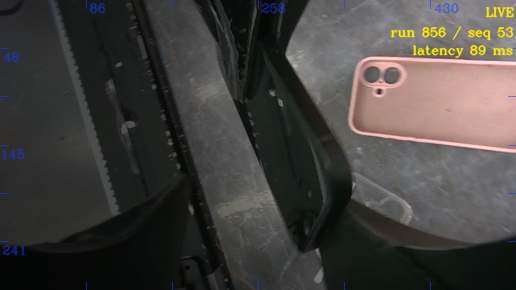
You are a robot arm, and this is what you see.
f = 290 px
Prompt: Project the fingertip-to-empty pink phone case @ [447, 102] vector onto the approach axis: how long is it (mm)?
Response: Something like 119 millimetres.

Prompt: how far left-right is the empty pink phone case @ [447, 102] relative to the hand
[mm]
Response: Close to 183 millimetres to the right.

